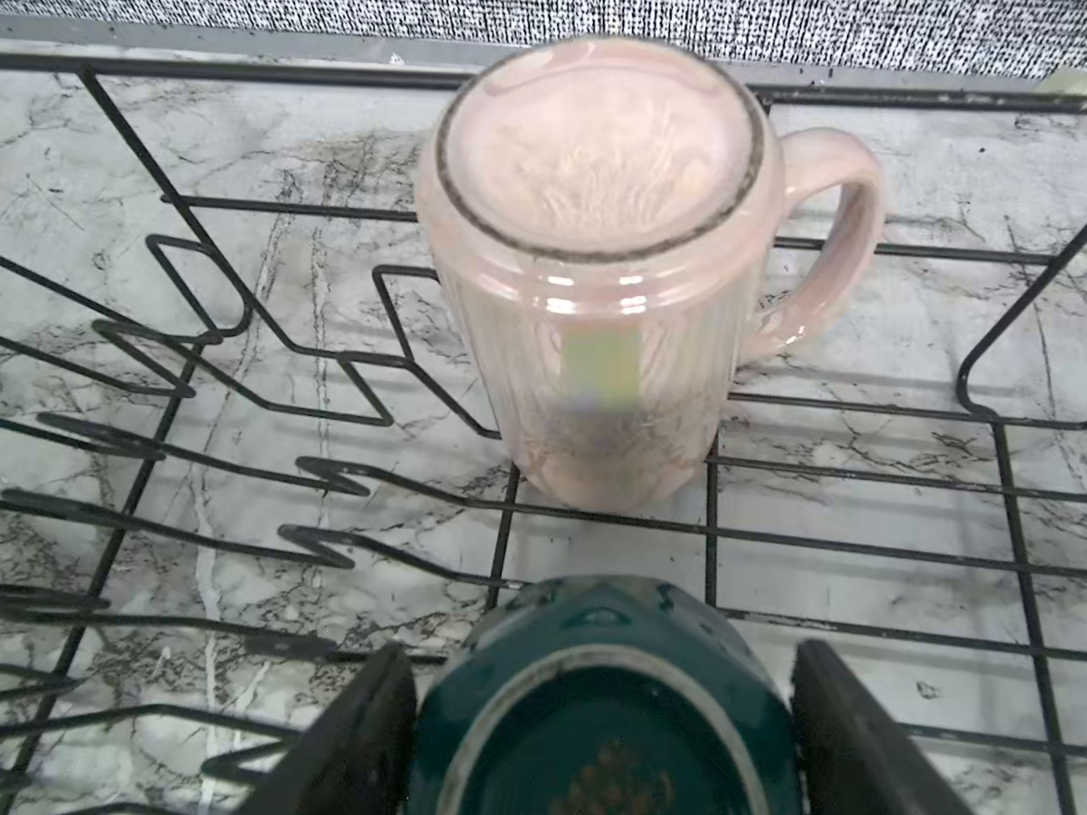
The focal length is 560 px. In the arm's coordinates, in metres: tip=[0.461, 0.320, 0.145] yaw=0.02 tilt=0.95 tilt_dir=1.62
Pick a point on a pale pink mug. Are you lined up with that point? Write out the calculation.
Pale pink mug: at (615, 182)
Spot straight below the gripper: (607, 684)
Error right in the picture ≈ 0.003 m
Error up in the picture ≈ 0.088 m
Picture right, in the arm's axes = (cos(yaw), sin(yaw)) = (cos(0.02), sin(0.02)) = (1.000, 0.020)
Picture up, in the arm's axes = (-sin(yaw), cos(yaw)) = (-0.020, 1.000)
Move = error right × picture right + error up × picture up = 0.003 × (1.000, 0.020) + 0.088 × (-0.020, 1.000) = (0.001, 0.088) m
New position = tip + move = (0.461, 0.320) + (0.001, 0.088) = (0.462, 0.408) m
Length of the move = √(0.001² + 0.088²) = 0.088 m
Lined up (within 0.02 m)? 0.088 ≥ 0.02, so no
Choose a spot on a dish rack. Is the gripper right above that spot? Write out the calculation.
Dish rack: at (2, 600)
Spot straight below the gripper: (607, 684)
Error right in the picture ≈ -0.243 m
Error up in the picture ≈ 0.024 m
Picture right, in the arm's axes = (cos(yaw), sin(yaw)) = (cos(0.02), sin(0.02)) = (1.000, 0.020)
Picture up, in the arm's axes = (-sin(yaw), cos(yaw)) = (-0.020, 1.000)
Move = error right × picture right + error up × picture up = -0.243 × (1.000, 0.020) + 0.024 × (-0.020, 1.000) = (-0.243, 0.019) m
New position = tip + move = (0.461, 0.320) + (-0.243, 0.019) = (0.218, 0.339) m
Length of the move = √((-0.243)² + 0.019²) = 0.244 m
Lined up (within 0.02 m)? 0.244 ≥ 0.02, so no
